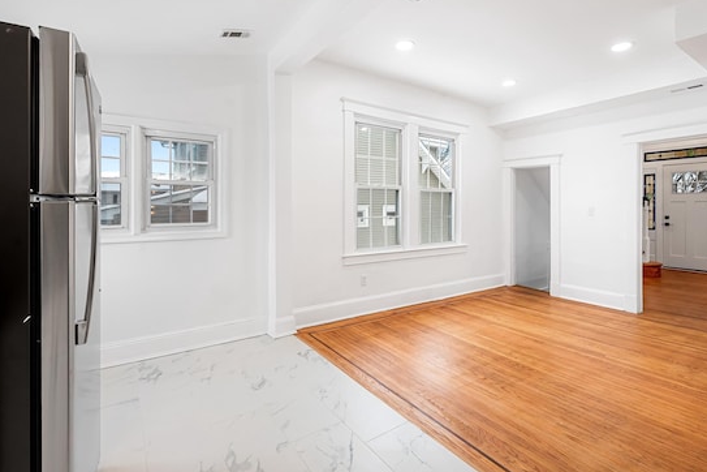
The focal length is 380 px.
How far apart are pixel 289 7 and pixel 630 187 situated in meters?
4.54

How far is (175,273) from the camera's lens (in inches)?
134

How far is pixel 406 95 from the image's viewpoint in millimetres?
4889

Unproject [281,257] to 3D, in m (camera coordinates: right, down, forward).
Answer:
(-0.72, 0.22, 3.77)

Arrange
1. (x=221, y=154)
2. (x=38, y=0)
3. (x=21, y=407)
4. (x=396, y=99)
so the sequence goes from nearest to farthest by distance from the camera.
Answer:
(x=21, y=407), (x=38, y=0), (x=221, y=154), (x=396, y=99)

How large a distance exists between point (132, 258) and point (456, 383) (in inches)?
111

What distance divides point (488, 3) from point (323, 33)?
132cm

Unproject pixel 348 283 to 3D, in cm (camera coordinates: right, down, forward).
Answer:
(-6, 56, 444)

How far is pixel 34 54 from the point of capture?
1.16 metres

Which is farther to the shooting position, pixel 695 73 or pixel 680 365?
pixel 695 73

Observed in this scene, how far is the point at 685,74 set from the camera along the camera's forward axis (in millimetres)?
3821

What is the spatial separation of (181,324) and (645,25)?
491cm

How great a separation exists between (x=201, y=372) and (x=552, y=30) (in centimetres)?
423

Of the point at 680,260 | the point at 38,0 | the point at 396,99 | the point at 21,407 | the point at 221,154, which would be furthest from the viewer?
the point at 680,260

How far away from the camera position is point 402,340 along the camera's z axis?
12.2 ft

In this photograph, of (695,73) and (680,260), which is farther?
(680,260)

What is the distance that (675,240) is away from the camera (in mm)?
7795

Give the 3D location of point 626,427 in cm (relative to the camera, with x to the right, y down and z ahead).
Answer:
(163, 114, 221)

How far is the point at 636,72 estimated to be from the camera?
13.7ft

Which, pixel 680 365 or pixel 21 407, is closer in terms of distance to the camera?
pixel 21 407

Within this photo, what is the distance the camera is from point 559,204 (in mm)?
5476

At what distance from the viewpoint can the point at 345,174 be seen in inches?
172

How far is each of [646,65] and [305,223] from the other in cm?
411
